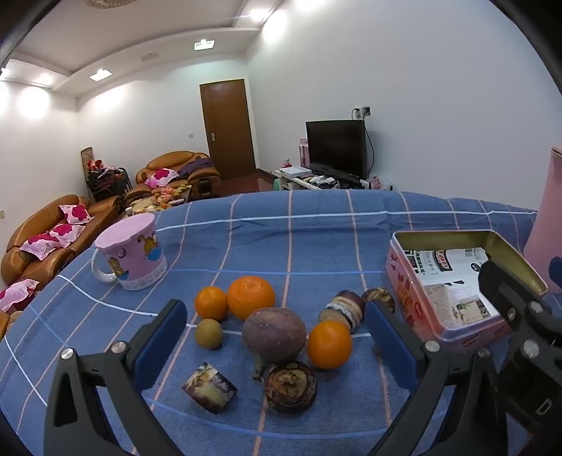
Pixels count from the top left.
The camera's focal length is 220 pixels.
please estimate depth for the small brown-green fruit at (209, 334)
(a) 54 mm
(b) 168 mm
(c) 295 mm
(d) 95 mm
(b) 168 mm
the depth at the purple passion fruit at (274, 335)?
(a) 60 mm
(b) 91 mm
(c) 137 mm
(c) 137 mm
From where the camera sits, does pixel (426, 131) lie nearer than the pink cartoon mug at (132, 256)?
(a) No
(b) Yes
(a) No
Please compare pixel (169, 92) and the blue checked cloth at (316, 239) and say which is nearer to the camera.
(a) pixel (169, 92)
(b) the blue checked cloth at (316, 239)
(b) the blue checked cloth at (316, 239)
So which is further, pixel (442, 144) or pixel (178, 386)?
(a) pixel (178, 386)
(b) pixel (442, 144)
(b) pixel (442, 144)
